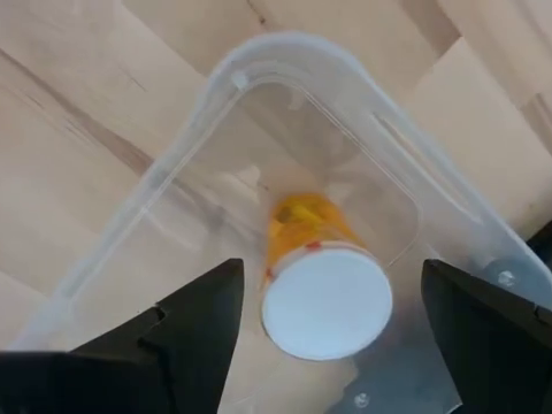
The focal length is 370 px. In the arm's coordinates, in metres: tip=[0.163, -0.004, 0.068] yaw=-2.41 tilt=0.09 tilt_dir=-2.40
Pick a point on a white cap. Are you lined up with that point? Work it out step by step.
White cap: pixel (326, 309)
Where the gripper would land: (328, 245)
Error right in the image ≈ -0.001 m
Error up in the image ≈ -0.023 m
Image right, in the arm's axes = (cos(yaw), sin(yaw)) = (cos(-2.41), sin(-2.41)) = (-0.744, -0.668)
Image up, in the arm's axes = (-sin(yaw), cos(yaw)) = (0.668, -0.744)
Move = error right * image right + error up * image up = -0.001 * (-0.744, -0.668) + (-0.023) * (0.668, -0.744) = (-0.015, 0.018) m
New position = tip + move = (0.163, -0.004) + (-0.015, 0.018) = (0.148, 0.014) m
Length of the move = sqrt((-0.015)^2 + 0.018^2) = 0.023 m
Lined up (within 0.02 m)? 0.023 >= 0.02, so no
